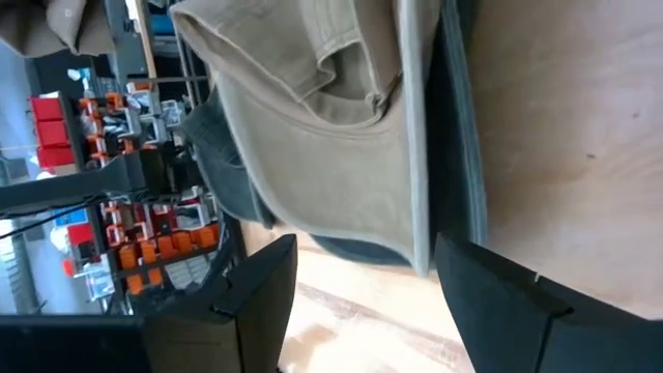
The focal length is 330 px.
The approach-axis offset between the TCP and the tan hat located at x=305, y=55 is 12 centimeters.
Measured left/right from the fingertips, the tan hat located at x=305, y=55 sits 3 centimeters to the left.
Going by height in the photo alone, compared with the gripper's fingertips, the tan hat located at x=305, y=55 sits higher.
